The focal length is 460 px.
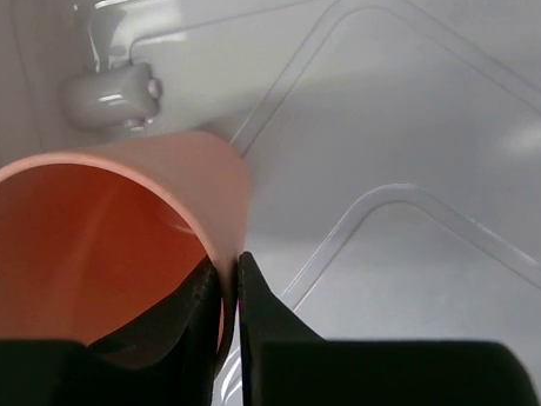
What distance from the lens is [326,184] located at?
262 mm

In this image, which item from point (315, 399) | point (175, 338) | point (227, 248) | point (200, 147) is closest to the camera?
point (315, 399)

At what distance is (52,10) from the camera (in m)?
0.235

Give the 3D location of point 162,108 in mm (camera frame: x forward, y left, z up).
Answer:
(259, 61, 53)

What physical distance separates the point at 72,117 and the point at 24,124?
36 millimetres

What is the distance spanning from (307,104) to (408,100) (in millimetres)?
55

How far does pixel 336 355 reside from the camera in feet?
0.112

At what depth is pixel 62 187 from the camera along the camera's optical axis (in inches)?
6.56

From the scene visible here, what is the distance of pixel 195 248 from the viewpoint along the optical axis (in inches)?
9.11

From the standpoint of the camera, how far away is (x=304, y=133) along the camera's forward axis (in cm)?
25.8

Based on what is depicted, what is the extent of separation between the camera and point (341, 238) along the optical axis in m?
0.267

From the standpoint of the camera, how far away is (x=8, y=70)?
210mm

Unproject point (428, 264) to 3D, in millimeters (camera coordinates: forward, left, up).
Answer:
(268, -90, -35)

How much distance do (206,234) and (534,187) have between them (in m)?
0.213

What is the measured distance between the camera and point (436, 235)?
26.5 centimetres

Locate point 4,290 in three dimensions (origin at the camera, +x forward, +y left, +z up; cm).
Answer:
(14.7, 8.8, -2.9)

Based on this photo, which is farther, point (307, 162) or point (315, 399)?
point (307, 162)

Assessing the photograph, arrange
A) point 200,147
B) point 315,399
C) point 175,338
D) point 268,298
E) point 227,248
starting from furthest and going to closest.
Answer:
point 200,147 > point 227,248 > point 268,298 > point 175,338 > point 315,399

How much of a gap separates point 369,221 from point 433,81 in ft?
0.273

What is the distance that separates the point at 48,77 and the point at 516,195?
26.1 cm

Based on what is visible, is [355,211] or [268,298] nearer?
[268,298]

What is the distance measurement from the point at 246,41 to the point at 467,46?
117 mm
